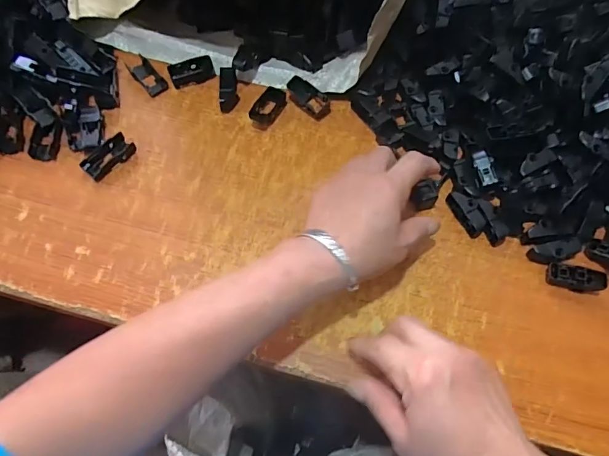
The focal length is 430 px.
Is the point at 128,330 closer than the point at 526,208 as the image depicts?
Yes

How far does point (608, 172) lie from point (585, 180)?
0.020 meters

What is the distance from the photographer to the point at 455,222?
0.427 meters

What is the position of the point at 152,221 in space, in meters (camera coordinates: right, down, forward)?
(-0.147, -0.006, 0.420)

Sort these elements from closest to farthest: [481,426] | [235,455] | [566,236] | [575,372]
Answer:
[481,426] → [575,372] → [566,236] → [235,455]

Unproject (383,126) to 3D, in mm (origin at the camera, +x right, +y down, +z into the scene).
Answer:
(85, -109, 464)

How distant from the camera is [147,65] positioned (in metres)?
0.505

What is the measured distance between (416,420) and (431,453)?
0.019 metres

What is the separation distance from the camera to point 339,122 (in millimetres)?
479

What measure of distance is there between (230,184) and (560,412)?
1.164 feet

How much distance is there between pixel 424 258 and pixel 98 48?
1.413 ft

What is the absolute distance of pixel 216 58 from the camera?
50.7 centimetres

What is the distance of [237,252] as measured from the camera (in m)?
0.409

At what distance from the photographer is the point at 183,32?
0.526 metres

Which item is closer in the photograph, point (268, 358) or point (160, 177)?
point (268, 358)

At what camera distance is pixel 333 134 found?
0.473 meters

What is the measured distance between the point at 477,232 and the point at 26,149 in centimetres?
46.1

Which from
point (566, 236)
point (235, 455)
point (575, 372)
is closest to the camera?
point (575, 372)

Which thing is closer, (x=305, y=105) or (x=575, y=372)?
(x=575, y=372)

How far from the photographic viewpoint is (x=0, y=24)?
444mm

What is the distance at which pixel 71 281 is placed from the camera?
39.1 centimetres

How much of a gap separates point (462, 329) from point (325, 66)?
12.59 inches

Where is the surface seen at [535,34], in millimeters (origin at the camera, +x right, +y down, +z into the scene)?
(253, -213, 474)
